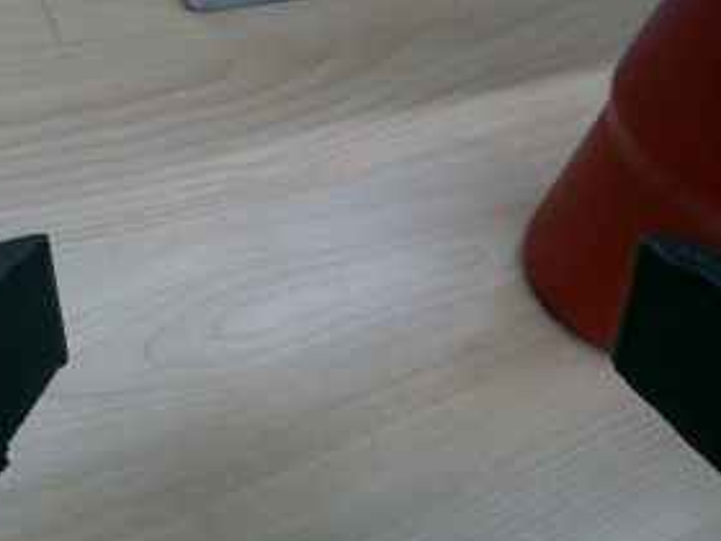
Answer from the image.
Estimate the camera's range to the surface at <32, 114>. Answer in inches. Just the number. 8.1
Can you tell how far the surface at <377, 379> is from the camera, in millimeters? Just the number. 176
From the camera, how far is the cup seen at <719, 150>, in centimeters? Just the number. 13.9
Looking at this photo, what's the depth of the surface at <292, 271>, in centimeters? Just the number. 19.2
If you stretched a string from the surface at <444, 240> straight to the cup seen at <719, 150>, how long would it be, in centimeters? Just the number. 9.4
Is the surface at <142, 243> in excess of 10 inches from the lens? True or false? False
